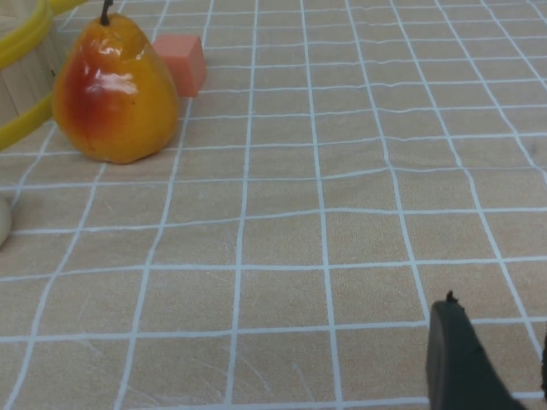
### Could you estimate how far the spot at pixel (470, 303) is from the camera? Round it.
Looks like 10 inches.

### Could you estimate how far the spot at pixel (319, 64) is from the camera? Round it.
Looks like 18 inches.

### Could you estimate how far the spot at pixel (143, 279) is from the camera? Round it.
Looks like 11 inches.

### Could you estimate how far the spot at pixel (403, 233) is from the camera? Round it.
Looks like 12 inches.

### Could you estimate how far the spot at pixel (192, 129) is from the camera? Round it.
Looks like 16 inches.

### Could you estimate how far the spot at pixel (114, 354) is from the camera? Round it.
Looks like 10 inches.

